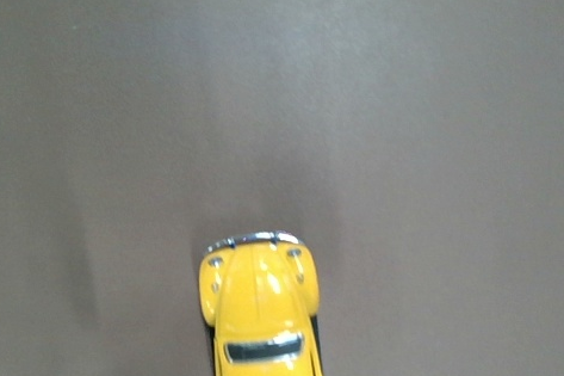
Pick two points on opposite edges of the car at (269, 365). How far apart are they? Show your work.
Physical size ≈ 4.0 cm
Edge pixels: (214, 372), (320, 360)
Size in pixels = sqrt((320 - 214)^2 + (372 - 360)^2) = 107 px
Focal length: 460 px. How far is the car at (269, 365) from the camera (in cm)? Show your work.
Distance = focal length * physical size / size in pixels = 460 * 4.0 / 107 = 17.2 cm
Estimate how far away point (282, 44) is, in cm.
18.3
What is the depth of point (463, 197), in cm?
19.3
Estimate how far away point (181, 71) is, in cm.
18.3
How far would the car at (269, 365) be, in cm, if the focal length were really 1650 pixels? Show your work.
Distance = focal length * physical size / size in pixels = 1650 * 4.0 / 107 = 61.7 cm
